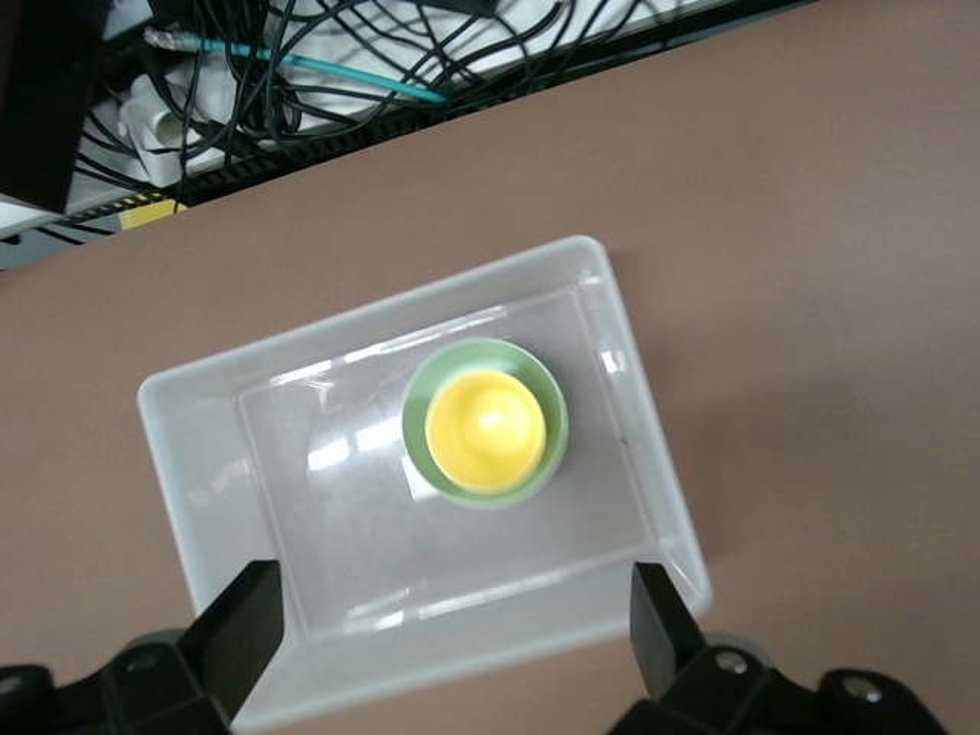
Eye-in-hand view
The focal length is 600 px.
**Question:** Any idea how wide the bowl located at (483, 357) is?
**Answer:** 11.9 cm

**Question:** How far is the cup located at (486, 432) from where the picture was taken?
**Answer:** 39.5 cm

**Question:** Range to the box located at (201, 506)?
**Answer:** 43.1 cm

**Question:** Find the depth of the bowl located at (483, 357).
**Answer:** 44.3 cm

